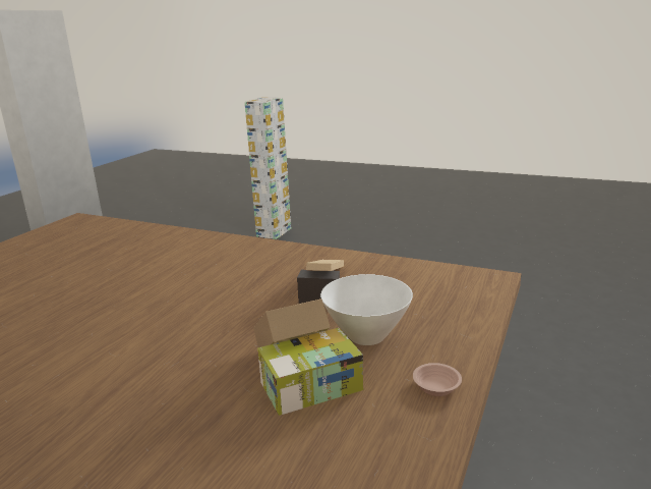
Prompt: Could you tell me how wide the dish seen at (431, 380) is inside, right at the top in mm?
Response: Approximately 54 mm.

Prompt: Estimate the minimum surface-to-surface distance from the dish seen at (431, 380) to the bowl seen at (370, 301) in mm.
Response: Approximately 73 mm.

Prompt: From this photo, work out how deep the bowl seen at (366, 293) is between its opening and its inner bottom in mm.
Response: Approximately 68 mm.

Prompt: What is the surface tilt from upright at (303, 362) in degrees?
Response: Approximately 90 degrees.

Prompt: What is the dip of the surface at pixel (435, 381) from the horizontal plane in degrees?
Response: Approximately 1 degree.

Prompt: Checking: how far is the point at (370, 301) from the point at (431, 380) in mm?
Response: Approximately 184 mm.

